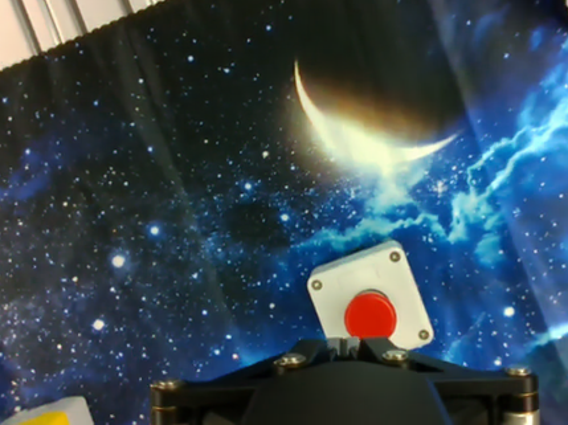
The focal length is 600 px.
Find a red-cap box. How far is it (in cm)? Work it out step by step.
Location: (370, 295)
Edges: (322, 324), (417, 288)
Size in pixels = sqrt((417 - 322)**2 + (324 - 288)**2) = 102 px
Real size ~ 7.1 cm
Distance = focal length * real size / size in pixels = 600 * 7.1 / 102 = 41.8 cm
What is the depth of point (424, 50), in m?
0.468
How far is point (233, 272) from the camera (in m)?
0.482
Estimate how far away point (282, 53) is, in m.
0.470
